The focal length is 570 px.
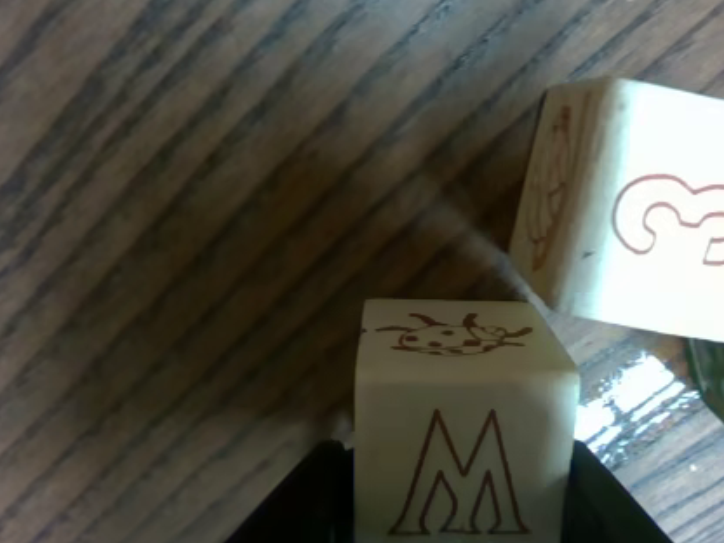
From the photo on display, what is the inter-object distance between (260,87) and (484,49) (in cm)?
3.7

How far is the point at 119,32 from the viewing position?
0.305ft

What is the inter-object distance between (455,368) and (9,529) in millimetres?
99

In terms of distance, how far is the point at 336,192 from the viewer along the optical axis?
0.321ft

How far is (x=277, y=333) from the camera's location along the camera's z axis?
10.5cm

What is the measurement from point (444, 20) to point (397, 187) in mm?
28

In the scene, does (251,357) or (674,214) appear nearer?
(674,214)

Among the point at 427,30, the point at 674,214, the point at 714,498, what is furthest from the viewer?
the point at 714,498

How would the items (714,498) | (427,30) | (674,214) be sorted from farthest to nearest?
(714,498)
(427,30)
(674,214)

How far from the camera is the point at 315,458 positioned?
85 mm

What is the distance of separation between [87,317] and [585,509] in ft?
0.29

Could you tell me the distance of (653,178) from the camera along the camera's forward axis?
0.213 feet

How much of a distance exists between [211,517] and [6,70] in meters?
0.09

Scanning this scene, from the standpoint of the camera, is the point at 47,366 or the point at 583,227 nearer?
the point at 583,227

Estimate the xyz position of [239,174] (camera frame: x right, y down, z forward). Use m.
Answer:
(-0.020, -0.016, 0.098)

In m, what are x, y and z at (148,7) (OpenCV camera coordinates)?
(-0.032, -0.041, 0.092)

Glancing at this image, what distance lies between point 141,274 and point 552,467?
0.07 metres

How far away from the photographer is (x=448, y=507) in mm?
79

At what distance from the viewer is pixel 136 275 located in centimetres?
10.4

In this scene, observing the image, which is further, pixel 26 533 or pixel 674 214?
pixel 26 533

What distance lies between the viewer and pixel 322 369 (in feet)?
0.35

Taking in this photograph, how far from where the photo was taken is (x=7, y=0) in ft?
0.30

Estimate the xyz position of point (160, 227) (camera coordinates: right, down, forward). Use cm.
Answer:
(-3.4, -0.8, 10.1)
